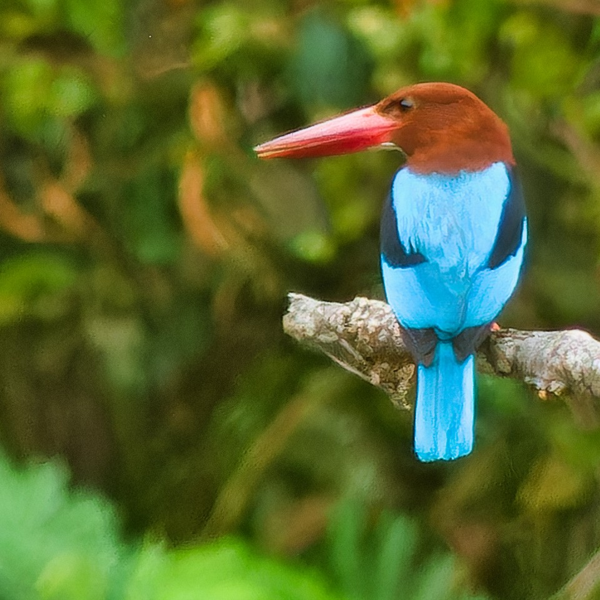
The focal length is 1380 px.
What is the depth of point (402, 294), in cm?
64.1
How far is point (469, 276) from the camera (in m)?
0.637
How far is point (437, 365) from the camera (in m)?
0.625
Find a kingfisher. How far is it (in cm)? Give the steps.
Location: (439, 239)
Edges: (414, 85), (470, 451)
Span in the image = sqrt((470 - 414)^2 + (451 - 85)^2) = 370 px
Real span ≈ 17.5 cm
Depth = focal length * real span / span in the image = 1380 * 17.5 / 370 = 65.3 cm
